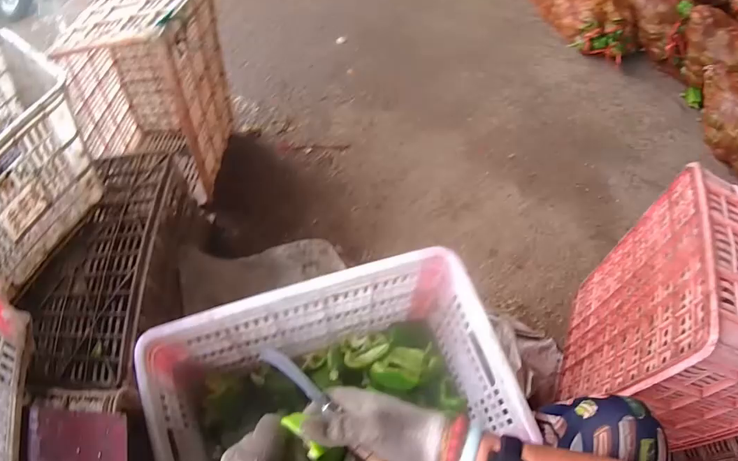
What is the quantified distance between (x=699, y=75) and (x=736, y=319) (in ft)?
4.924

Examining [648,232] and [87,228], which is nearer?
[648,232]

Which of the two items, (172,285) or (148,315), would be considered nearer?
(148,315)

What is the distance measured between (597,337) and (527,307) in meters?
0.222

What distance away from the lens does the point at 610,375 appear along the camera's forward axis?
1.958 ft

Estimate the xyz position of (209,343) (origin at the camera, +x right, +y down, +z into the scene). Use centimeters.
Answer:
(-25.8, 16.9, 63.4)

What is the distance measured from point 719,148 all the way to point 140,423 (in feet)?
6.182

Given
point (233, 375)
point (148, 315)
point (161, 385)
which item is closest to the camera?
point (161, 385)

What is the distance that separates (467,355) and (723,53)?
1.548 meters

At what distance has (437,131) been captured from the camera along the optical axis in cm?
120.5

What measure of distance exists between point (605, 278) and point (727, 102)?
3.496 ft

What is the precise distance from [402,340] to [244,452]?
1.680 ft

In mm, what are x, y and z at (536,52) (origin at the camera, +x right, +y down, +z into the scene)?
(611, -703, 1468)

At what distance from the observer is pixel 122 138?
3.507 ft

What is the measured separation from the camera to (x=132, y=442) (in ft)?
1.764

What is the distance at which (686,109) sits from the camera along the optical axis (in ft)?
4.651

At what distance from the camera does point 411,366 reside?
2.498ft

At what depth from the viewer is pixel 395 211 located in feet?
3.470

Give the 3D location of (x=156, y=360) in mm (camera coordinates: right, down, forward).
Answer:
(-330, 183, 575)

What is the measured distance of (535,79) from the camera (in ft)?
4.541

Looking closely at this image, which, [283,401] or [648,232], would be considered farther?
[283,401]

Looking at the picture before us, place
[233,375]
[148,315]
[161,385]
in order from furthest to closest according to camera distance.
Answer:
[233,375]
[148,315]
[161,385]

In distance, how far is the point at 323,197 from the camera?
3.516ft
